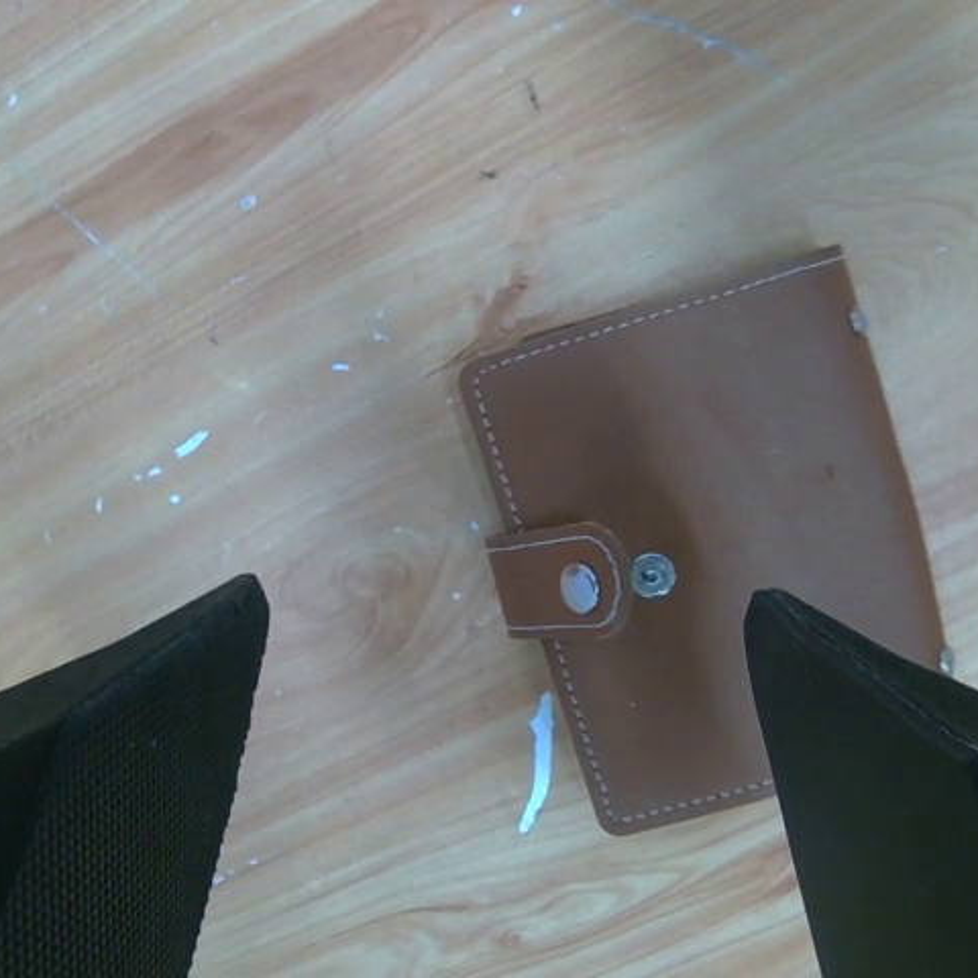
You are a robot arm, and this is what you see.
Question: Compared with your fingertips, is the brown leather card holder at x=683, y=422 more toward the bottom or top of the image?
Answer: Top.

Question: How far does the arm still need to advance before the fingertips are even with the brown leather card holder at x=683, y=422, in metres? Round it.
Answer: 0.04

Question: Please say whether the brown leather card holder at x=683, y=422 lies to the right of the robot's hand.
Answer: Yes.

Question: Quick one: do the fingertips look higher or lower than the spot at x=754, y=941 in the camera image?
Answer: Higher.

